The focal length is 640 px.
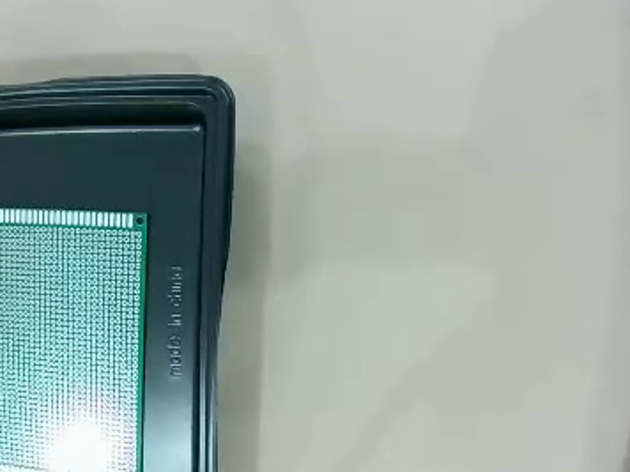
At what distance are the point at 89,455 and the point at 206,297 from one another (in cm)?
9.7

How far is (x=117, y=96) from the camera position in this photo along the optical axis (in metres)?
0.21

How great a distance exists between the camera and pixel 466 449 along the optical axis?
0.25 metres

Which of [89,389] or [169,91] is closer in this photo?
[169,91]

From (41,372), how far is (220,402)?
77mm

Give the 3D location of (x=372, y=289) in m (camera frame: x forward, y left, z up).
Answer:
(0.242, -0.022, -0.020)

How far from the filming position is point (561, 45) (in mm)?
238

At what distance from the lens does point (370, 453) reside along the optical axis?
246 millimetres

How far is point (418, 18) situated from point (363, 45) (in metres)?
0.03

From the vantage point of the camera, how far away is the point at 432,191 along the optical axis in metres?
0.24

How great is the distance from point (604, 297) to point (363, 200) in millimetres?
109

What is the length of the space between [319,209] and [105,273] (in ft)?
0.29

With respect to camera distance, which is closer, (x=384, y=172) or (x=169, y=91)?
(x=169, y=91)

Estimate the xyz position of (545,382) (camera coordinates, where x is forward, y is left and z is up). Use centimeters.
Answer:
(24.6, -9.7, -5.8)

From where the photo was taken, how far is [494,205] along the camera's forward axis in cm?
24.1

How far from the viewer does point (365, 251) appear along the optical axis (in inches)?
9.50

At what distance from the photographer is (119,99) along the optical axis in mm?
209

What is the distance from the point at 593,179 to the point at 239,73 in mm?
147

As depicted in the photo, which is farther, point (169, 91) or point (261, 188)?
point (261, 188)

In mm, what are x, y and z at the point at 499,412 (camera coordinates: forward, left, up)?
(246, -78, -71)

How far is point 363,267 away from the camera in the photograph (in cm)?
24.2
